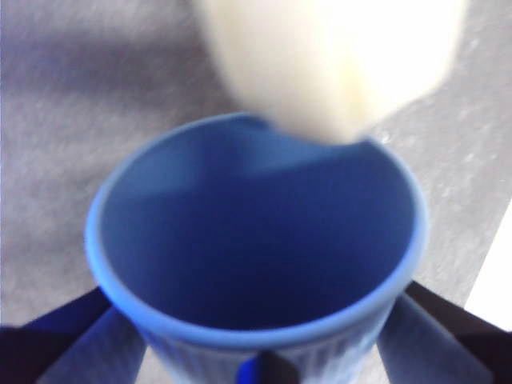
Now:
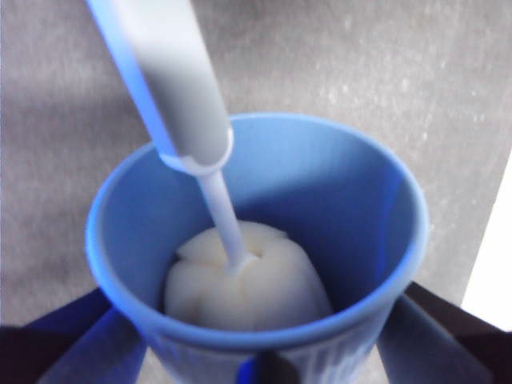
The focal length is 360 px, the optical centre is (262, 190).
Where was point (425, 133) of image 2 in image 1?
[474, 26]
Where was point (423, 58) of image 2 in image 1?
out of view
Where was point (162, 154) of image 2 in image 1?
moved
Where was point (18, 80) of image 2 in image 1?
out of view
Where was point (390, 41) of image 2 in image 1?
out of view
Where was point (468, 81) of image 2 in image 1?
out of view
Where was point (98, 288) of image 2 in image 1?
on the gripper
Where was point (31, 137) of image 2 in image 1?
out of view
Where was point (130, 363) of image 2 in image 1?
on the gripper
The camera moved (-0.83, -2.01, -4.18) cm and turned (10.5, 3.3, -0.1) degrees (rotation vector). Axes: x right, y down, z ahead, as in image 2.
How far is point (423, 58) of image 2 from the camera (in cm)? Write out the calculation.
In image 1: out of view, so can't triangulate
Estimated depth ≈ 33.4 cm
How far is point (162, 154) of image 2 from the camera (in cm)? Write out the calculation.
In image 1: it moved, so can't triangulate
Estimated depth ≈ 8.4 cm
